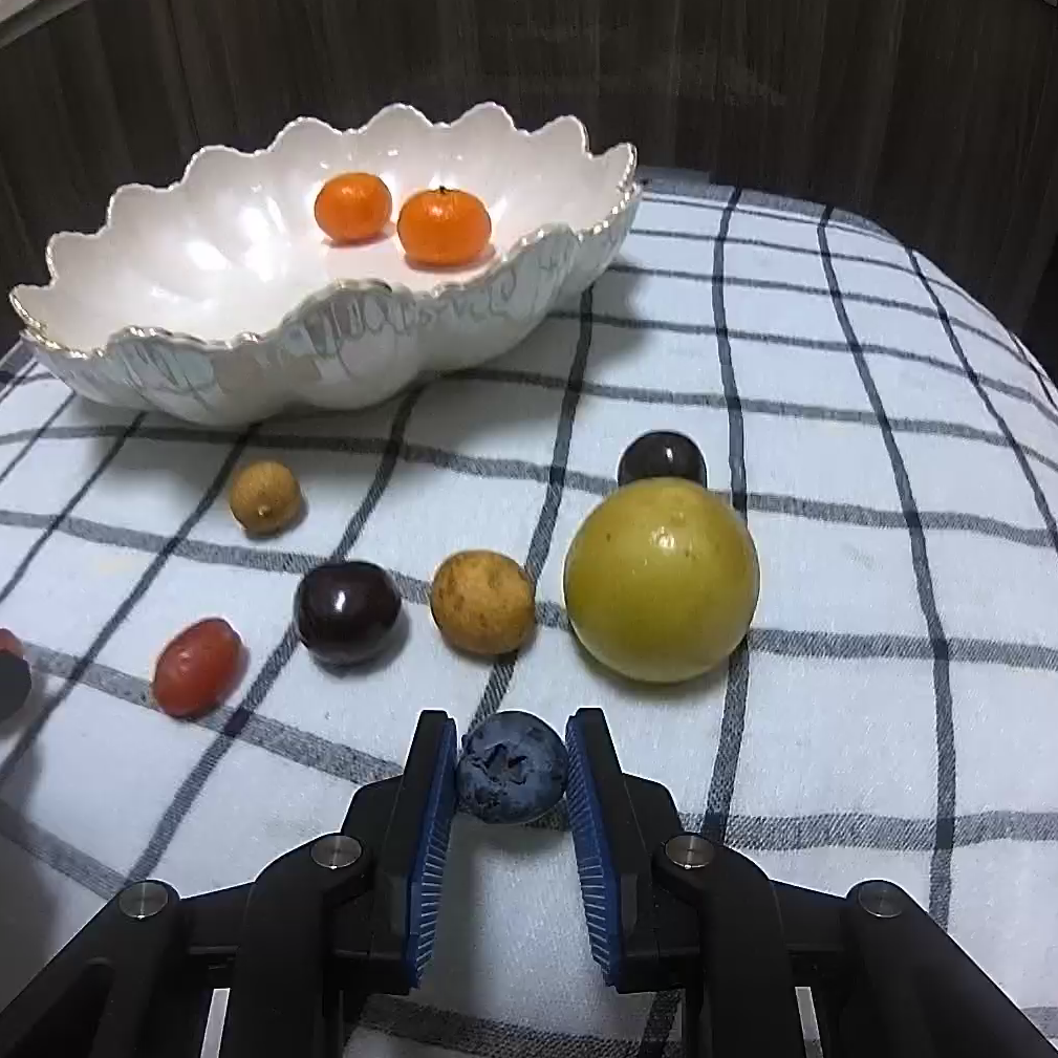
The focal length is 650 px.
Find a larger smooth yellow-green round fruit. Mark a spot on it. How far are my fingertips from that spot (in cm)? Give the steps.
Where the fingertips would meet: pixel (514, 734), depth ≈ 12.9 cm
Larger smooth yellow-green round fruit: pixel (661, 564), depth ≈ 13.5 cm
Ahead = object depth - fingertip depth = 13.5 - 12.9 = 0.6 cm
Right of the fingertips ≈ 3.1 cm
Down from the fingertips ≈ -3.5 cm
Distance = sqrt(ahead^2 + right^2 + down^2) = sqrt(0.6^2 + 3.1^2 + (-3.5)^2) = 4.7 cm
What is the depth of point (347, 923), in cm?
6.8
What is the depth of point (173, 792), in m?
0.140
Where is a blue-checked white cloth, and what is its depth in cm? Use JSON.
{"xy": [958, 706], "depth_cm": 14.0}
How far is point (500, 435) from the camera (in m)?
0.223
